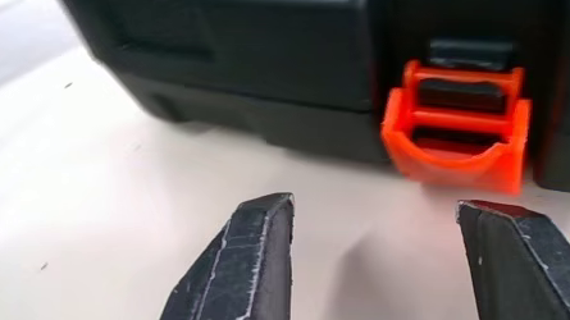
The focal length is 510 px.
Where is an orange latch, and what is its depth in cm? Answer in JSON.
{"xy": [466, 138], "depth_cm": 11.1}
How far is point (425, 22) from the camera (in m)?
0.105
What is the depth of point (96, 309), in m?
0.136
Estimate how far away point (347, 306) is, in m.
0.120
